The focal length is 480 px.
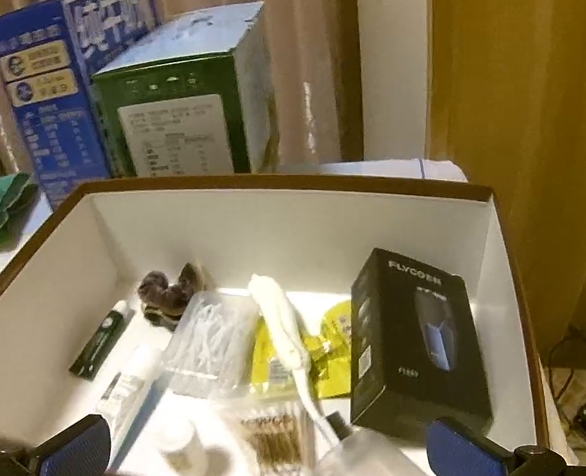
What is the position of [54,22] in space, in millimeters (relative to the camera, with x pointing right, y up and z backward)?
(-202, 196, -359)

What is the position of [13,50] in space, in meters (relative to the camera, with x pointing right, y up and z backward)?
(-0.253, 0.184, -0.374)

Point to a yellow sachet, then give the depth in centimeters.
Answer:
[339, 348], 34.8 centimeters

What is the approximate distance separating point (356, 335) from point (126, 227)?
0.750 feet

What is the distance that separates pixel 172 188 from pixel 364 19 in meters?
0.932

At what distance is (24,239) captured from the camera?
55.8 cm

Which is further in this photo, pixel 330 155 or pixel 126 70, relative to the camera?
pixel 330 155

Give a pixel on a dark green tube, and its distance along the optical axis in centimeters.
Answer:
[100, 340], 39.1 centimeters

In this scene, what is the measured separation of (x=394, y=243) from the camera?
0.373m

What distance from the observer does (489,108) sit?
561 millimetres

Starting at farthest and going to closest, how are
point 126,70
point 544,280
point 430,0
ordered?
point 544,280, point 430,0, point 126,70

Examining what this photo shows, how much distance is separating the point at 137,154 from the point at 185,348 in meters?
0.190

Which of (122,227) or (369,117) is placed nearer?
(122,227)

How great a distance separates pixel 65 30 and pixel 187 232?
0.704 feet

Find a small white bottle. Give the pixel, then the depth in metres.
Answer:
(181, 446), 0.266 metres

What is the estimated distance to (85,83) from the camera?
40.0 centimetres

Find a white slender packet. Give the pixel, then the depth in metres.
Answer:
[279, 326], 0.361 metres

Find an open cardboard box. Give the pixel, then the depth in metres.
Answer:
(290,217), 0.378 metres

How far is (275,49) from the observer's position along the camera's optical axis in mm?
1293

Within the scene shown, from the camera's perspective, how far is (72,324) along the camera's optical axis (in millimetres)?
384

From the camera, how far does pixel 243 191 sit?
374 millimetres

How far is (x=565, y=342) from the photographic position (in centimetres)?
70.7

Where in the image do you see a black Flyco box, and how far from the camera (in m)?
(417, 348), 0.286 m
